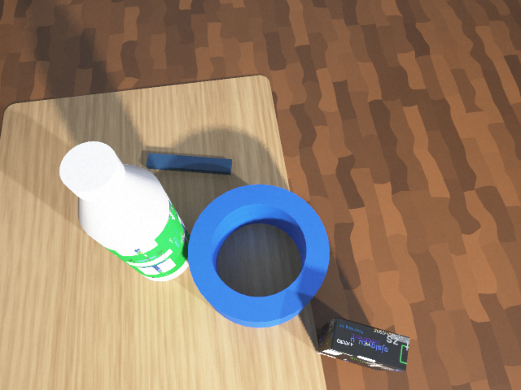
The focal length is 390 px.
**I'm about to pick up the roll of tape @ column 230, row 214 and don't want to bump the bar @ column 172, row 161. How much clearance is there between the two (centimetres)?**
approx. 3.8 cm

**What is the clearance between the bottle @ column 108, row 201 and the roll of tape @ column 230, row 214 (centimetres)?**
approx. 0.5 cm

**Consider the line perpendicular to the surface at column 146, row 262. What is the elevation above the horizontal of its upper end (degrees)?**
approx. 0 degrees

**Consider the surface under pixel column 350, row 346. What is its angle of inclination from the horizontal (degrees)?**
approx. 0 degrees

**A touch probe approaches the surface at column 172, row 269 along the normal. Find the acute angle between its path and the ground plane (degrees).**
approx. 0 degrees

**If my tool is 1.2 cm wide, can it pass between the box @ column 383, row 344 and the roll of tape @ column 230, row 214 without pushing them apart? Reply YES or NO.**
YES

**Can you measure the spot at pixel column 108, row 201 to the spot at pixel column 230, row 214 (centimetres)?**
approx. 12.4 cm

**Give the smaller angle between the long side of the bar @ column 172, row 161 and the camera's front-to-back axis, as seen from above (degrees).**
approx. 84 degrees

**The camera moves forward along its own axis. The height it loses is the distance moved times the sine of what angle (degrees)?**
approx. 66 degrees

